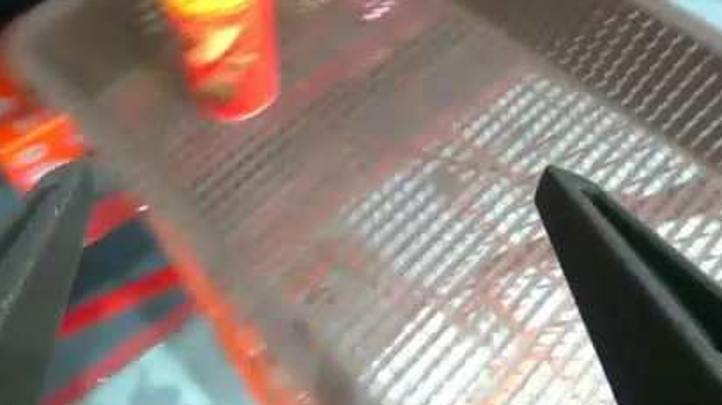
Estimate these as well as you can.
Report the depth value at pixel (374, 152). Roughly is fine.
42 cm
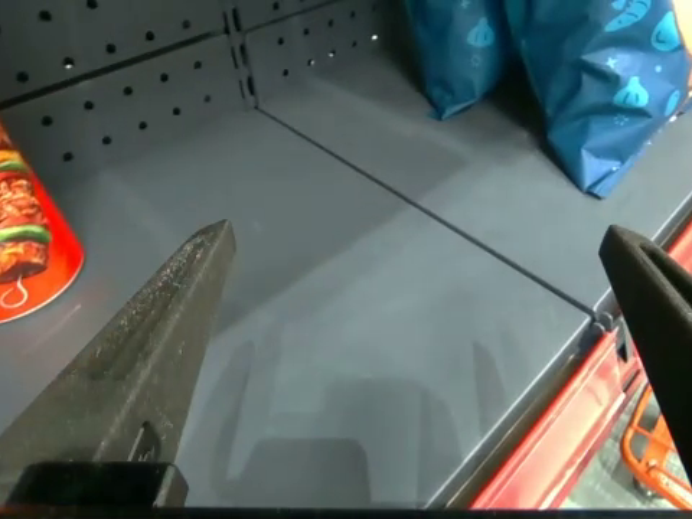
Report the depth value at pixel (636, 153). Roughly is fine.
28 cm
